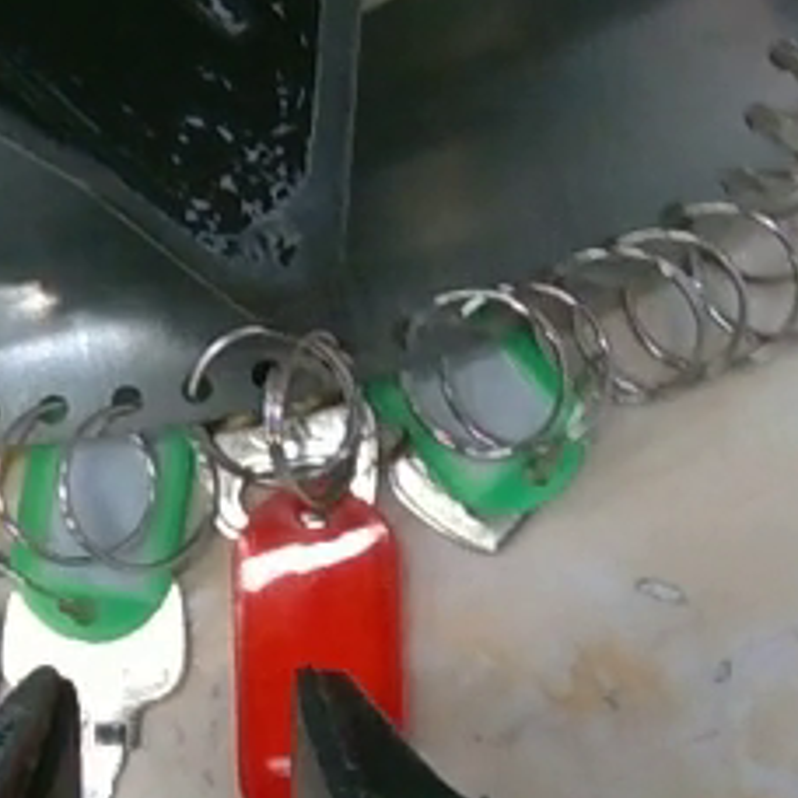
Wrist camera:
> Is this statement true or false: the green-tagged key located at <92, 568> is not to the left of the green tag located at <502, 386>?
false
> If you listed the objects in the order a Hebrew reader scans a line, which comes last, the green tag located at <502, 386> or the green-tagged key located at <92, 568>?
the green-tagged key
